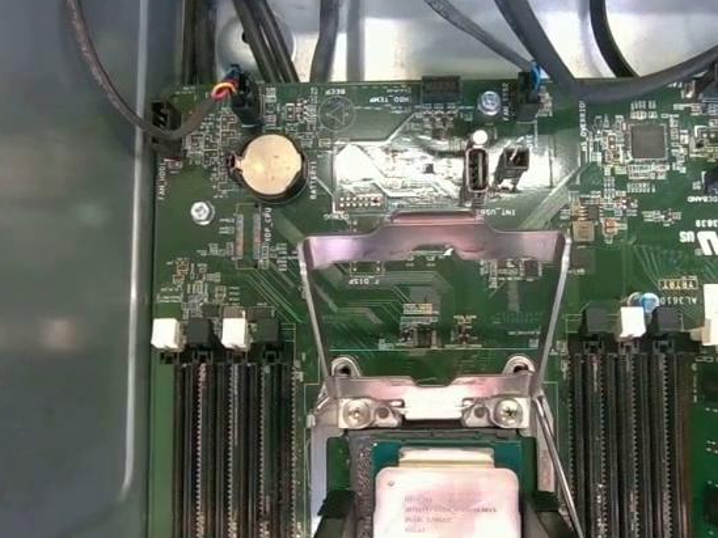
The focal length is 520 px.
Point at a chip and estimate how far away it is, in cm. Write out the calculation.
Position in the image: (649, 139)
Opposite edges: (630, 142), (666, 142)
Size in pixels = 666 - 630 = 36 px
Actual size ≈ 1.2 cm
Distance = focal length * actual size / size in pixels = 520 * 1.2 / 36 = 17.3 cm
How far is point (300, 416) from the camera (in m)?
0.16
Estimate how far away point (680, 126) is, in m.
0.17
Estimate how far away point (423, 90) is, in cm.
17.0
